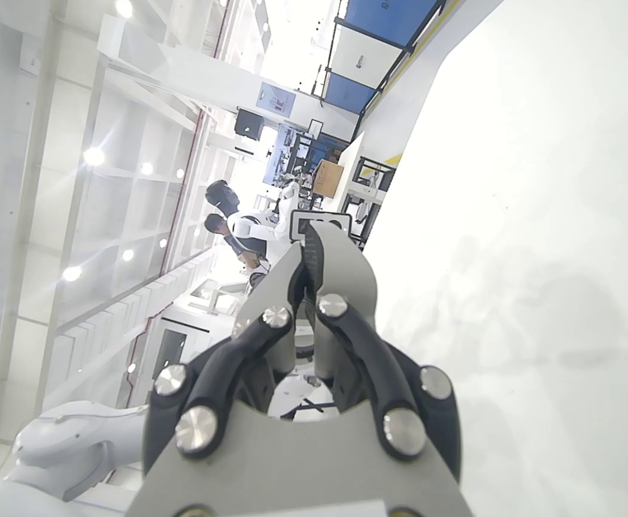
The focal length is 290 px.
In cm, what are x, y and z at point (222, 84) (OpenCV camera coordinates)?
(-124.3, -241.6, 355.4)

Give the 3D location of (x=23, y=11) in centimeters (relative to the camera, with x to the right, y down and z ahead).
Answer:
(-277.3, -235.8, 235.7)

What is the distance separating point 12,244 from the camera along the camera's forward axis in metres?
3.093

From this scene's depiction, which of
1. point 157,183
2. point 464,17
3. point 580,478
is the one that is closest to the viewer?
point 580,478

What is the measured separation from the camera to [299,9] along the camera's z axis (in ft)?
15.395

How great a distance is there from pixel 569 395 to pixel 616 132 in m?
0.177

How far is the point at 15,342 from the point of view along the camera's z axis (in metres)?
3.414

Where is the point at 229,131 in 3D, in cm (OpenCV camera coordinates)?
(-162.4, -251.6, 512.5)

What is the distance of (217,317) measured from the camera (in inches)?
224.56

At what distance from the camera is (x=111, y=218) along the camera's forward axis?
3.973 meters

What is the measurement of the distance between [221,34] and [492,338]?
611.5cm

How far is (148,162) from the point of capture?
14.021 ft

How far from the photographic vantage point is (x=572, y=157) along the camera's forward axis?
209 mm

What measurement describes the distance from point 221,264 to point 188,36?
4.306 meters

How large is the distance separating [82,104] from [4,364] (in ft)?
11.183

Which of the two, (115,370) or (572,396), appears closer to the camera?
(572,396)

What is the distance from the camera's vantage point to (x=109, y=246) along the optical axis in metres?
4.101

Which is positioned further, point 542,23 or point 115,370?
point 115,370

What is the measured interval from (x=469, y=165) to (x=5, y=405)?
5.711 m

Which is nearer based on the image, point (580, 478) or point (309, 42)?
point (580, 478)

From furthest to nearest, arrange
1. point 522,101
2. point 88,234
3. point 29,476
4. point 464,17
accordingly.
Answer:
1. point 88,234
2. point 464,17
3. point 29,476
4. point 522,101

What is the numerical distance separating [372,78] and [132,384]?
23.131 feet

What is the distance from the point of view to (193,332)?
218.69 inches
